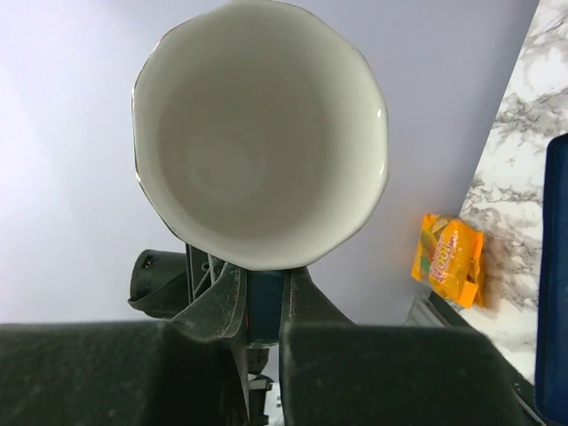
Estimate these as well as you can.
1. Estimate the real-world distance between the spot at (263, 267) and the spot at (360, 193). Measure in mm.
41
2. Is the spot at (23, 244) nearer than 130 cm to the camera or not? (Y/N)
Y.
